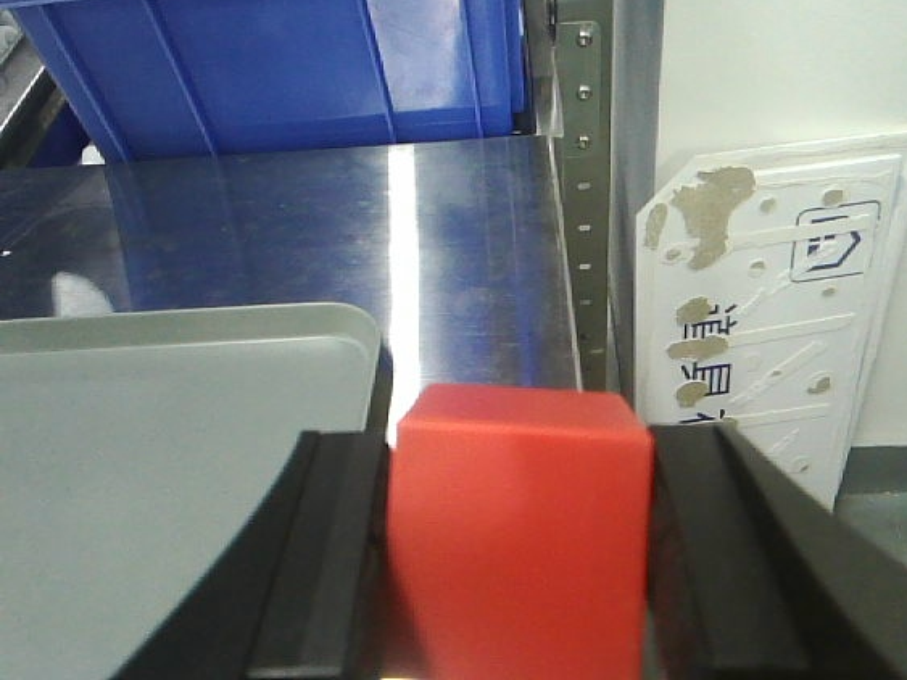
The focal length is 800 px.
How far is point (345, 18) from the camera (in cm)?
57.5
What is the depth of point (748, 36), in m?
0.78
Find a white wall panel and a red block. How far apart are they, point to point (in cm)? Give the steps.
White wall panel: at (774, 310), depth ≈ 94.2 cm
Red block: at (519, 527), depth ≈ 9.5 cm
Difference across the image ≈ 30.4 cm
Depth difference = 94.2 − 9.5 = 84.7 cm
Distance = √(difference across the image² + depth difference²) = √(30.4² + 84.7²) = 90.0 cm
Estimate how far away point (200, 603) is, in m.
0.08
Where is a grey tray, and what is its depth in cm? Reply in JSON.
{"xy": [161, 439], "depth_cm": 38.8}
